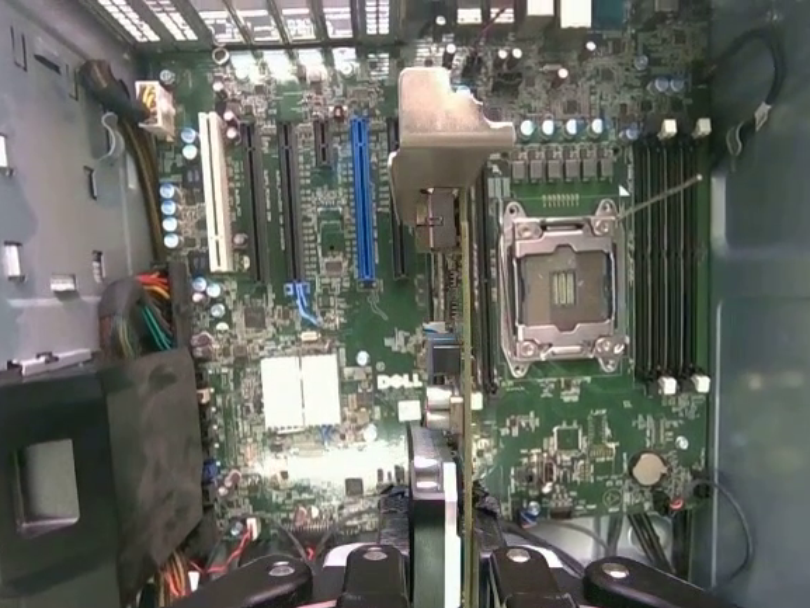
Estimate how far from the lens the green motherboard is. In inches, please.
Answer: 12.7 in
